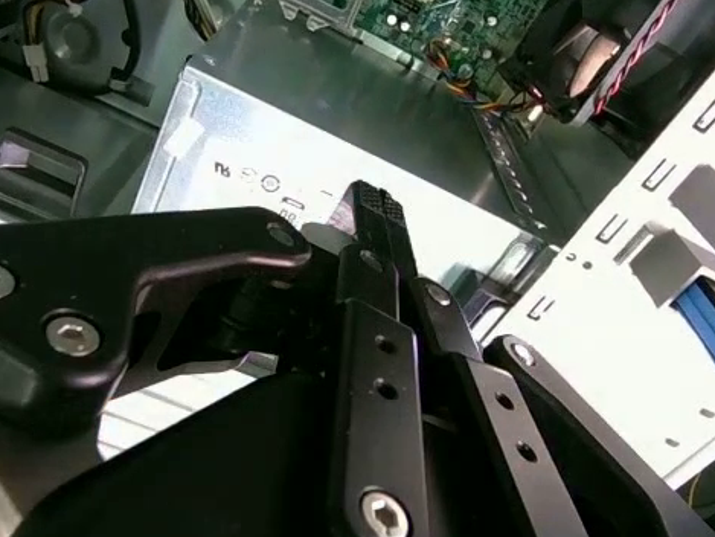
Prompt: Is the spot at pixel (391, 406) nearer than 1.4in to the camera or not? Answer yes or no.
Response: no

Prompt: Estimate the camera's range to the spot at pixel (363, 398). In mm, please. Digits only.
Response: 79

